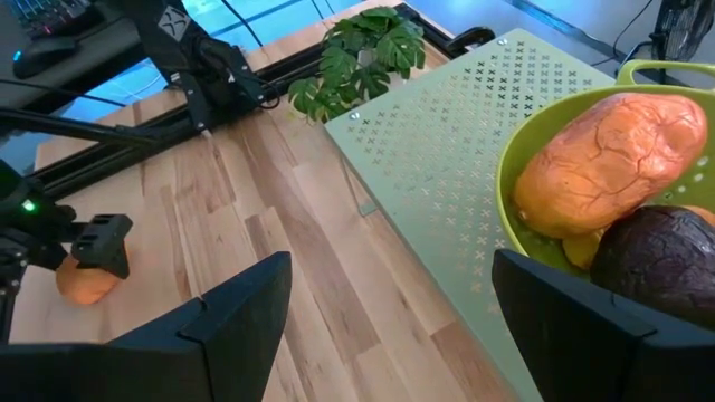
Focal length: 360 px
tool tip to the green bowl at (x=690, y=191), distance please
20.5 cm.
